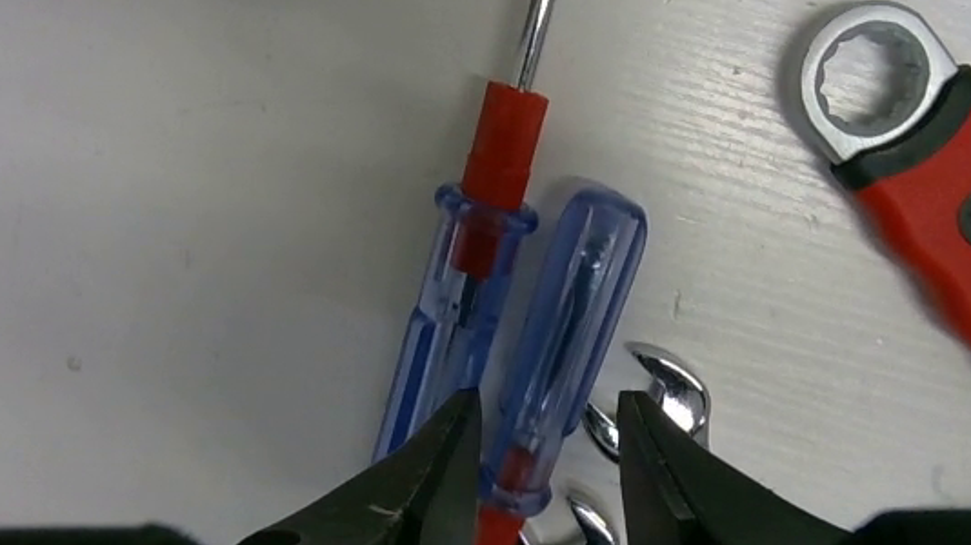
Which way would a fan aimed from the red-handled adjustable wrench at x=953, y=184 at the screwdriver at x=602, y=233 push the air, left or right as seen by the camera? left
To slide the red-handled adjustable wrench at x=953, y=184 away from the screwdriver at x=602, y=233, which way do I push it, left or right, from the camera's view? right
